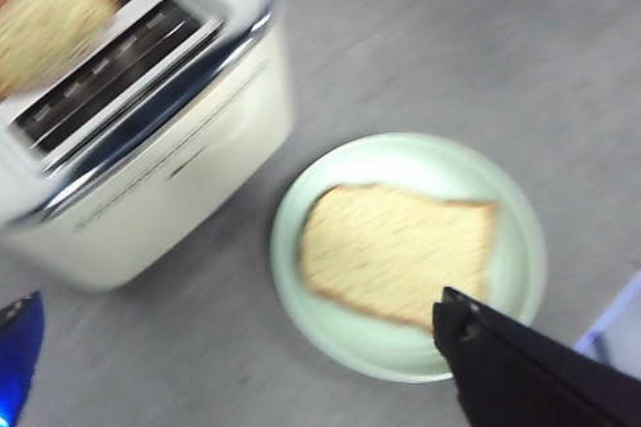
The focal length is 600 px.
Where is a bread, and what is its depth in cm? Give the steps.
Pixel: (382, 247)
Opposite edges: (302, 240), (486, 270)
Apparent size = √((486 − 302)² + (270 − 240)²) = 186 px
Actual size ≈ 14.3 cm
Distance from the camera = focal length × actual size ÷ apparent size = 600 × 14.3 ÷ 186 = 46.1 cm
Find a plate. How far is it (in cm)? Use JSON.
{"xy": [435, 167], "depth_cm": 50.0}
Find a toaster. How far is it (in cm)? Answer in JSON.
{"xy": [89, 171], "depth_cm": 35.0}
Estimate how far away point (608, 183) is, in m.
0.48
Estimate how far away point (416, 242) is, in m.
0.48
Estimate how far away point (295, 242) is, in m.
0.50
